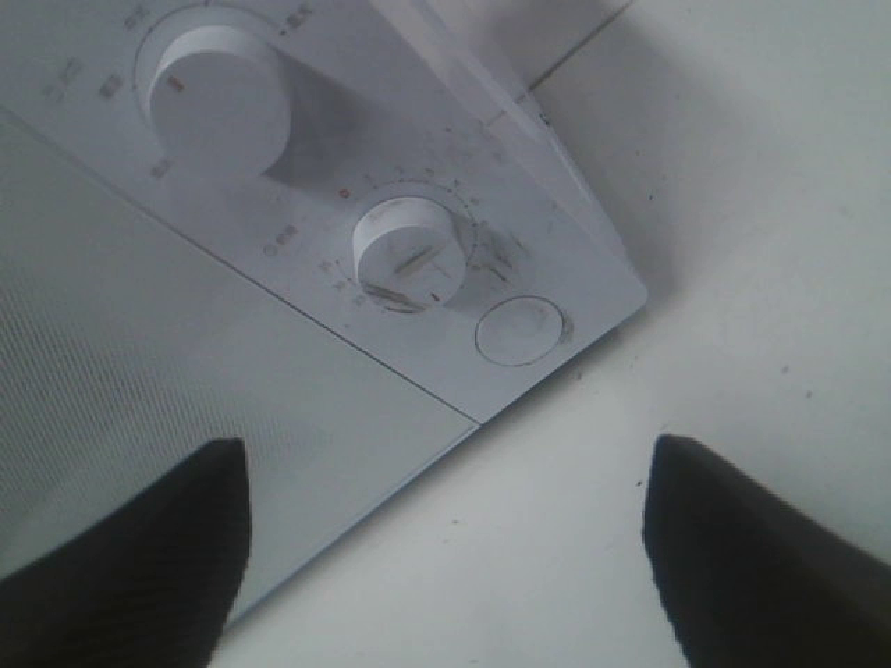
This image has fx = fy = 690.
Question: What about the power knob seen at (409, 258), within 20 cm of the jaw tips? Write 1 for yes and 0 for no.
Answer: 1

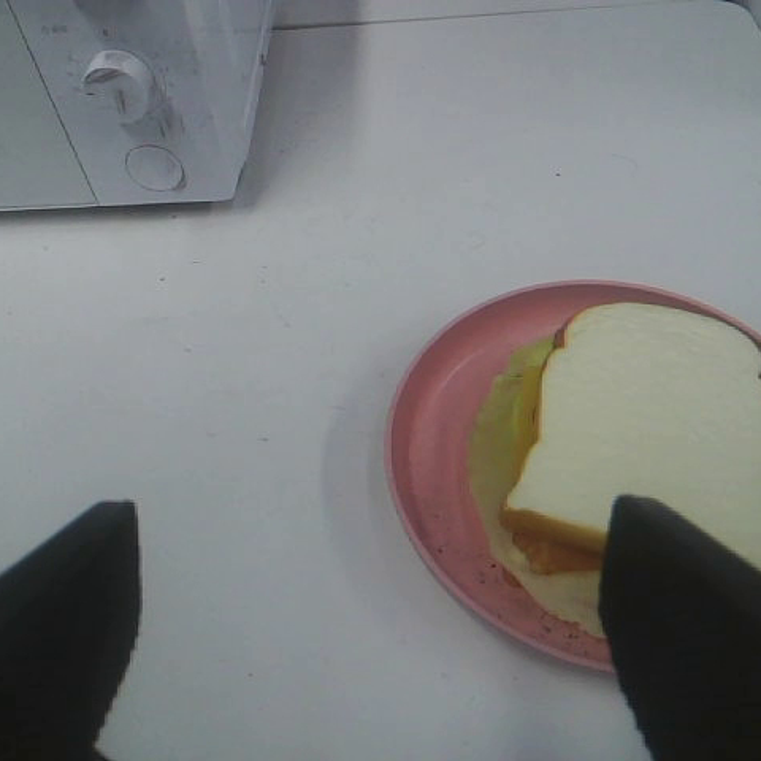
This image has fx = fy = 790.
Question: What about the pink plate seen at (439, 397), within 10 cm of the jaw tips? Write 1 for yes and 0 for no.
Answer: 0

